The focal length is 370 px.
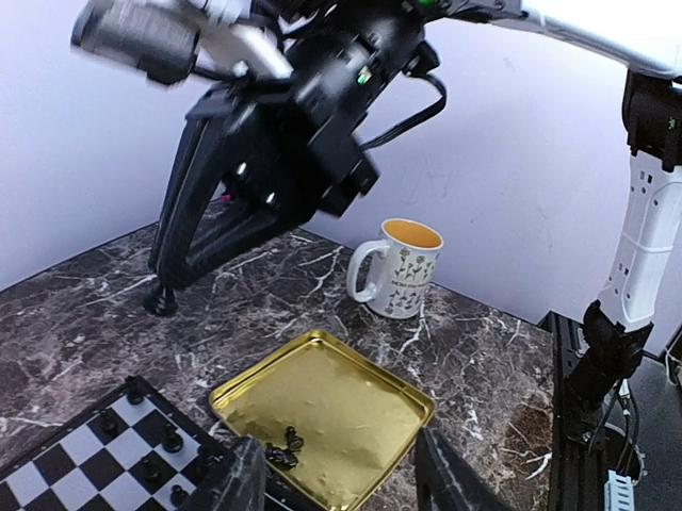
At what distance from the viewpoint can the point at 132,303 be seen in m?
0.426

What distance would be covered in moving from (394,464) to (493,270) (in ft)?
1.446

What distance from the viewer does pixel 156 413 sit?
285 mm

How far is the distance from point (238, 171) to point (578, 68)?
0.582m

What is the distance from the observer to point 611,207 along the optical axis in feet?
1.616

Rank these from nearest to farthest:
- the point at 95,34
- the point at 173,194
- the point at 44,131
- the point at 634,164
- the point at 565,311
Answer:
the point at 95,34 < the point at 173,194 < the point at 634,164 < the point at 44,131 < the point at 565,311

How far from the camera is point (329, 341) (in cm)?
43.3

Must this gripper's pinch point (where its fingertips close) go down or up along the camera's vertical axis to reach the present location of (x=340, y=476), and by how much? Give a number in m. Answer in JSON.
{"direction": "down", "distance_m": 0.141}

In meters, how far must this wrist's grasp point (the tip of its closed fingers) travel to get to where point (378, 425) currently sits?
0.278

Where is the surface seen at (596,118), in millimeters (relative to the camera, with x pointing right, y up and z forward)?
(426, 223, 455)

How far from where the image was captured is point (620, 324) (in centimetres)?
31.5

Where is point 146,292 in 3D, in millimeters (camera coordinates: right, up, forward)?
(-253, -48, 454)

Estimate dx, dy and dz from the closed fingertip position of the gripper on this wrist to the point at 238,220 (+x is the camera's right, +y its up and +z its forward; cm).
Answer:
(-4.7, 7.1, 7.8)

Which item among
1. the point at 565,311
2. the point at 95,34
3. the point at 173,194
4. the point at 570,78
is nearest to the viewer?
the point at 95,34

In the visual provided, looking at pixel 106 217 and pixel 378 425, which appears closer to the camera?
pixel 378 425

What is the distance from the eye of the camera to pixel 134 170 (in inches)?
22.35

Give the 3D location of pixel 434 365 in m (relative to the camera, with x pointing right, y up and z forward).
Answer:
(0.129, -0.138, 0.437)

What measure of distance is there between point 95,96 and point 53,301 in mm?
308

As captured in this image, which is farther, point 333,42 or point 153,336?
point 153,336

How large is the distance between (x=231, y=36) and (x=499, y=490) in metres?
0.414

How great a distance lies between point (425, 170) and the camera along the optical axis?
62.6 centimetres

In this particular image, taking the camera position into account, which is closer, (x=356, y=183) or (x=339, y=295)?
(x=356, y=183)

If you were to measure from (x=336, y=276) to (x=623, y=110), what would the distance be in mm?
460

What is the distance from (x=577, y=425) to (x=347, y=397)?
29.4cm

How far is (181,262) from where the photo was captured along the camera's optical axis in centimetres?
15.3

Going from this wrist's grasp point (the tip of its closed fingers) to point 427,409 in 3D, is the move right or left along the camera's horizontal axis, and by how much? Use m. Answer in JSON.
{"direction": "right", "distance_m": 0.101}

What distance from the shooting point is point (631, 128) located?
0.255 metres
